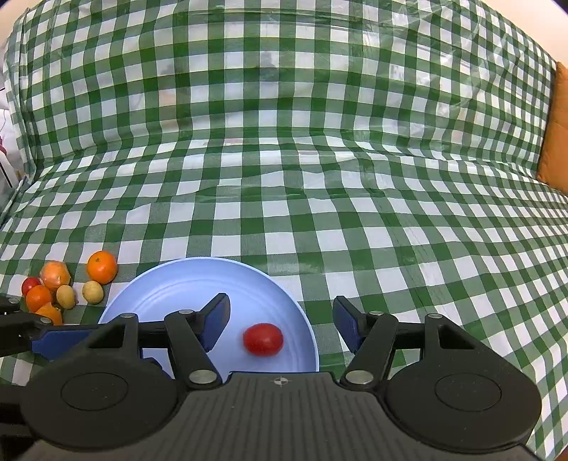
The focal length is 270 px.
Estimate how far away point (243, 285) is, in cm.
25.0
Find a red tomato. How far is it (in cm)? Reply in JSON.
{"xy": [263, 339], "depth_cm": 20.3}
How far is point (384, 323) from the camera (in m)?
0.087
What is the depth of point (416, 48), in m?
0.368
